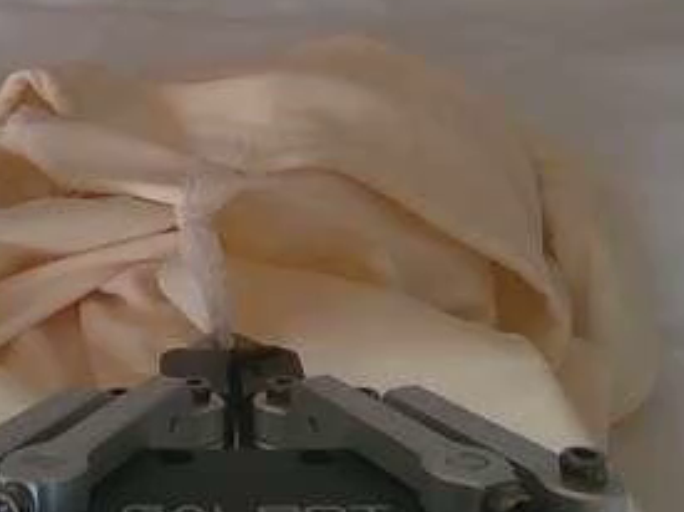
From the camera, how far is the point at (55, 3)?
52.4 cm
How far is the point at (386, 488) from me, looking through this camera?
14.2 cm
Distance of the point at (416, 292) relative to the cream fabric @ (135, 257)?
7.8 cm
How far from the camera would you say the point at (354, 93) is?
31.0 cm
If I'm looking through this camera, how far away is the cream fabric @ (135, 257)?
27.4 cm
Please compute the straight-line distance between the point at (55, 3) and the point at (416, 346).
36.4 cm
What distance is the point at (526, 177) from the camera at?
31.0 cm
